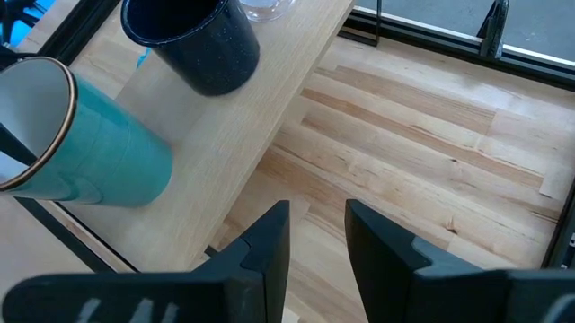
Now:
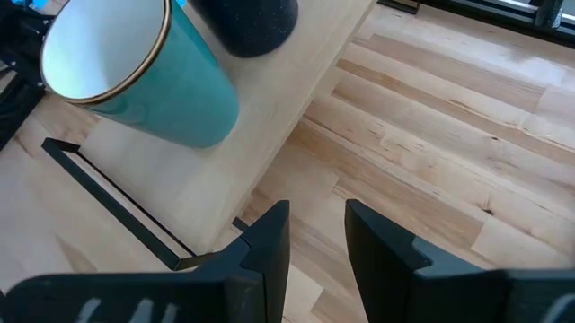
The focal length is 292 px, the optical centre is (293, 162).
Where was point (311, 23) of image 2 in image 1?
[272, 62]
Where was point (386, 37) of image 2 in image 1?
[350, 68]
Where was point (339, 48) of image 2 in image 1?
[298, 85]
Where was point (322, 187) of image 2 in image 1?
[295, 215]
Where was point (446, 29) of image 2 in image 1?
[404, 59]
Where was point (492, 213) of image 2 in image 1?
[456, 233]
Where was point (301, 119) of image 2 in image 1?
[272, 148]
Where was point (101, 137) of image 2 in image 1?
hidden
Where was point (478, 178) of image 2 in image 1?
[441, 199]
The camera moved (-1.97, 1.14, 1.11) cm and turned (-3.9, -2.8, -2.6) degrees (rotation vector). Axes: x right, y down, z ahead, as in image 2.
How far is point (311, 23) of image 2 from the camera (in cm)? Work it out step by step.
Match in image 1: (272, 62)
Lens distortion: small
Corrected for the turn = (272, 62) rotated by (3.9, 2.8, 2.6) degrees = (291, 39)
Disparity in x = 291 - 311 = -20 px
Pixels from centre = 291 - 293 = -2 px
Depth = (focal length * move right - pixels from centre * move ahead) / disparity = (292 * (-1.97) - (-2) * 1.11) / (-20) = (-575.24 - (-2.22)) / (-20) = -573.02 / (-20) = 28.7 cm
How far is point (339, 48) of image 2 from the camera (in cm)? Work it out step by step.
Match in image 1: (298, 85)
Lens distortion: small
Corrected for the turn = (298, 85) rotated by (3.9, 2.8, 2.6) degrees = (317, 64)
Disparity in x = 317 - 339 = -22 px
Pixels from centre = 317 - 293 = 24 px
Depth = (focal length * move right - pixels from centre * move ahead) / disparity = (292 * (-1.97) - 24 * 1.11) / (-22) = (-575.24 - 26.64) / (-22) = -601.88 / (-22) = 27.4 cm
